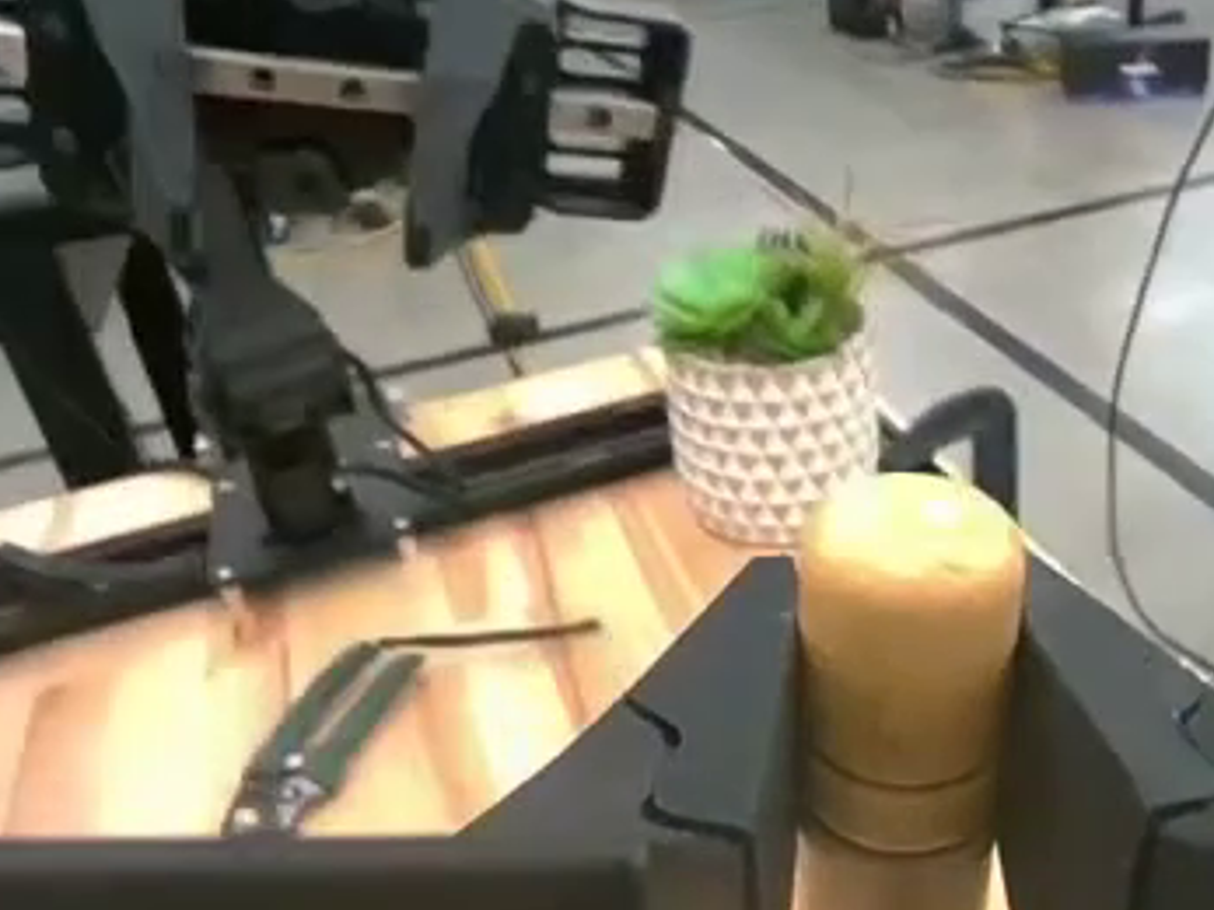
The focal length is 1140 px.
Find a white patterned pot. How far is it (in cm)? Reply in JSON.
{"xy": [774, 421], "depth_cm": 65.4}
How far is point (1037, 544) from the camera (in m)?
2.052
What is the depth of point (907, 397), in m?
2.575
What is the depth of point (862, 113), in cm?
453.0
